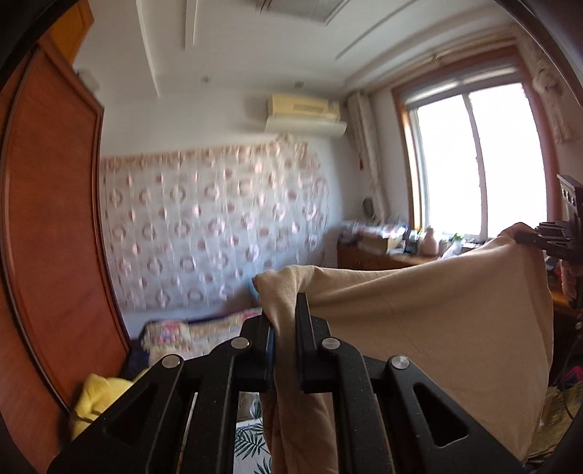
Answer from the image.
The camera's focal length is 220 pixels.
farthest of the spot at pixel 274,261 and the spot at pixel 476,236 ... The spot at pixel 274,261
lens-to-spot at pixel 206,113 distance ... 181 cm
camera-to-spot at pixel 165,106 distance ... 166 cm
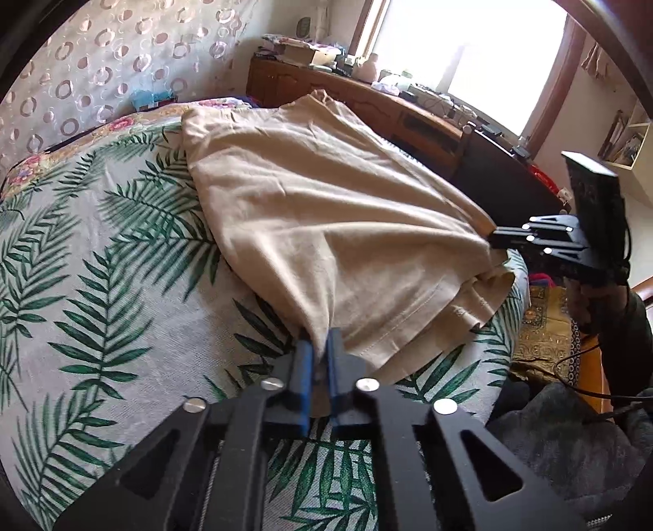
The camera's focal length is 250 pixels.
farthest of the spot at pixel 507,360 and the spot at pixel 381,172 ... The spot at pixel 381,172
lens-to-spot at pixel 273,248 distance ... 14 cm
camera-to-spot at pixel 313,303 distance ... 12 cm
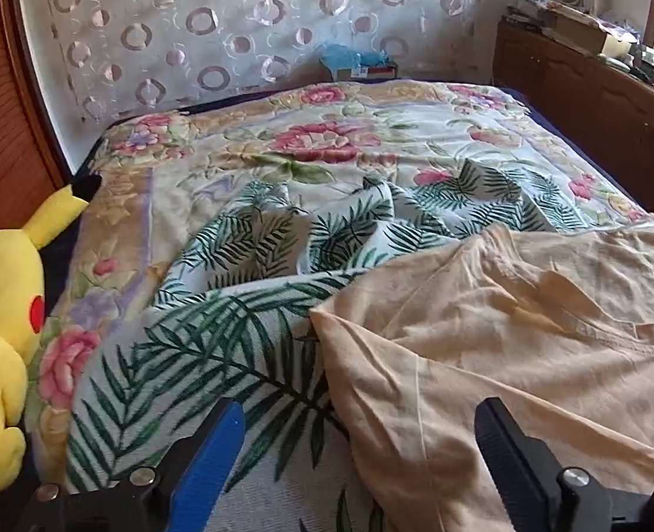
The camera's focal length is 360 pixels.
farthest of the spot at pixel 269,53 and the spot at pixel 246,296 ... The spot at pixel 269,53
lens-to-spot at pixel 134,355 distance ... 15 cm
camera-to-spot at pixel 569,222 distance ... 59 cm
